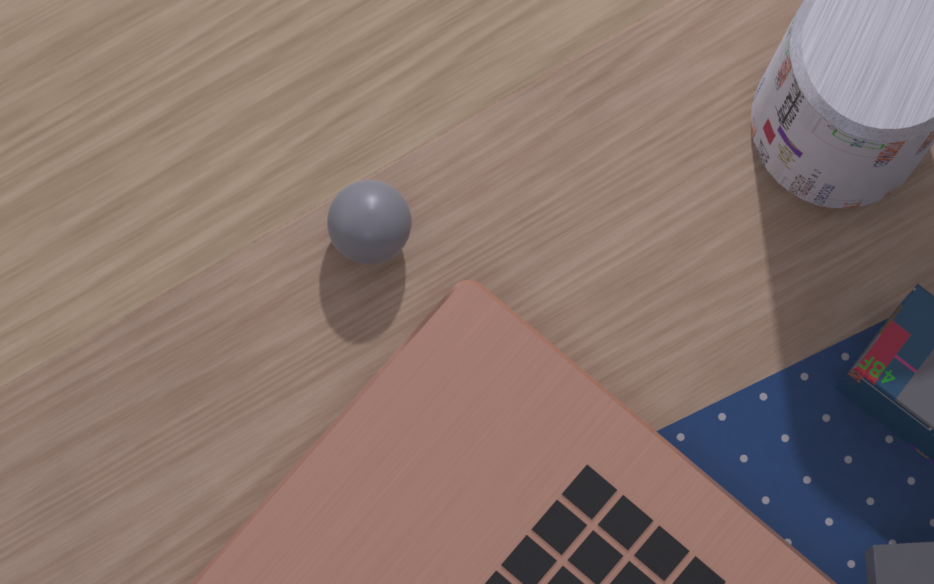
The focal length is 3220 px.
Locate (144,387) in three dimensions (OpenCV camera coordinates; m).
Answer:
(-0.131, 0.039, 1.310)

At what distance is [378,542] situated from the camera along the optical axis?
1.288m

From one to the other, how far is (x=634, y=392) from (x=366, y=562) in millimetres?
133

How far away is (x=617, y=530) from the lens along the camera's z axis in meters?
1.294

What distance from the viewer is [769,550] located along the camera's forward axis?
4.257 feet

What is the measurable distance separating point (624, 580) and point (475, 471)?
7.4cm

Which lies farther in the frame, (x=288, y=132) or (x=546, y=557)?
(x=288, y=132)

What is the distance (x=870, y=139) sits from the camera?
1243 millimetres

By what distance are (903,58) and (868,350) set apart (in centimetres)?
12.1

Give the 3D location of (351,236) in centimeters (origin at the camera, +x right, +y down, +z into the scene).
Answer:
(-4.7, -2.3, 129.9)

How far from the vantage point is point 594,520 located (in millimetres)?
1296

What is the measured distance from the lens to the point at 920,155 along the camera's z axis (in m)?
1.288

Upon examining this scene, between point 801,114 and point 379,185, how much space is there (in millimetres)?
175

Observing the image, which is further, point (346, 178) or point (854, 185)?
point (346, 178)

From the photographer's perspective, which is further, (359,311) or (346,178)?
(346,178)

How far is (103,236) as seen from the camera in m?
2.111

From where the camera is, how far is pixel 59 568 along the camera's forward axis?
1.291 m
